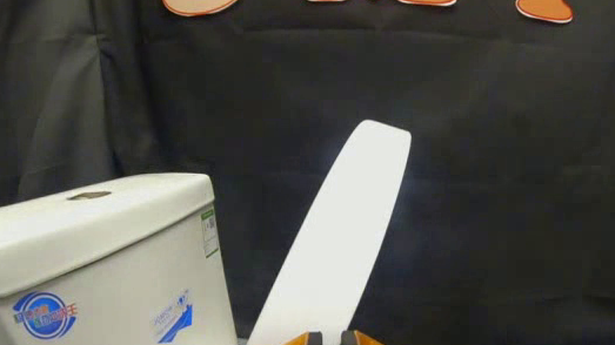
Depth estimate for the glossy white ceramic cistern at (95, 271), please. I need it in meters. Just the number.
0.289
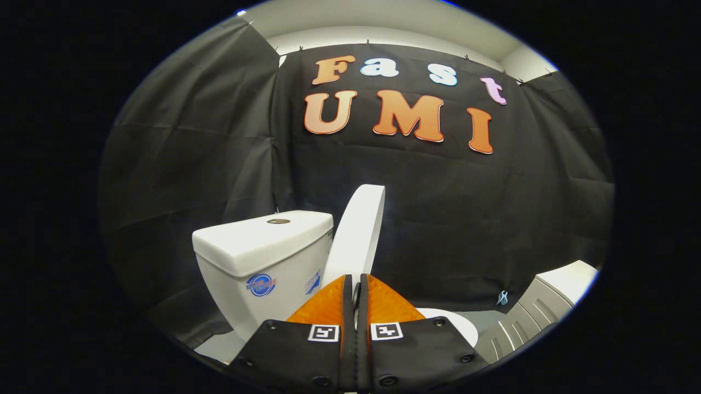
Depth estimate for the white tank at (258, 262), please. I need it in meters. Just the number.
0.204
